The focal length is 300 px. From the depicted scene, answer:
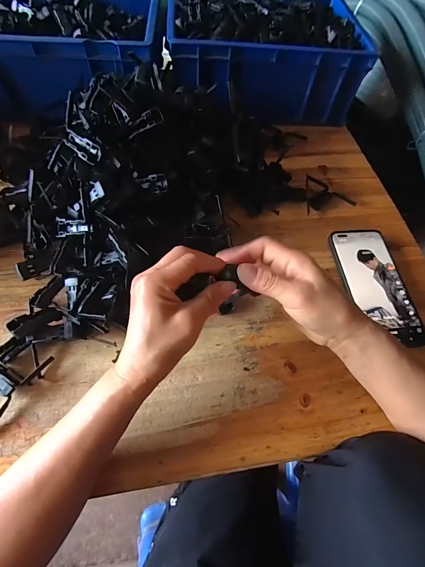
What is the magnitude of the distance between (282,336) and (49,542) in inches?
10.47

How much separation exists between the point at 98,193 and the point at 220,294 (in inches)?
7.20

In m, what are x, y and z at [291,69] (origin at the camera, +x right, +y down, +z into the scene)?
(0.136, -0.367, 0.496)

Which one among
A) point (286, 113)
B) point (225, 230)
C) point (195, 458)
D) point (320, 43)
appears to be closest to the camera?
point (195, 458)

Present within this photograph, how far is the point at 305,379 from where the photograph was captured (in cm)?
32.5

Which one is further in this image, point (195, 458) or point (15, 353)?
point (15, 353)

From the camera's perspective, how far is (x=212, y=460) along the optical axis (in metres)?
0.28

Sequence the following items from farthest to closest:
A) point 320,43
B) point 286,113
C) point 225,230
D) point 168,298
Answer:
point 286,113
point 320,43
point 225,230
point 168,298

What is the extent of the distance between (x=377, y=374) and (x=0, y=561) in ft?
0.99

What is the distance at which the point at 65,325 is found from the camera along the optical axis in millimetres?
315

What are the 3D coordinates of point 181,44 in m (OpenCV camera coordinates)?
(-0.047, -0.359, 0.437)

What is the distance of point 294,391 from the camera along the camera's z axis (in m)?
0.32

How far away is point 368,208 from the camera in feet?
1.50

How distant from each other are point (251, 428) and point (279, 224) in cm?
27.3

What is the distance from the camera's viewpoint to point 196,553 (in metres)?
0.37

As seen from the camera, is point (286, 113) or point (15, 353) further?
point (286, 113)

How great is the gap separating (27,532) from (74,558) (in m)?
0.82

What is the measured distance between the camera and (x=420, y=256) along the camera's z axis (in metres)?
0.41

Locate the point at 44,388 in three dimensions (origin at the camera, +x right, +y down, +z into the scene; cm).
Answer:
(-16.8, 10.5, 30.9)

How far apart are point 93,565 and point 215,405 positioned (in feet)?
2.73

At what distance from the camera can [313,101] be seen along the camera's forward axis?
1.802ft

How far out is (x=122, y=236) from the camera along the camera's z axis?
0.32 meters

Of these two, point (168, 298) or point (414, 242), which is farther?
point (414, 242)
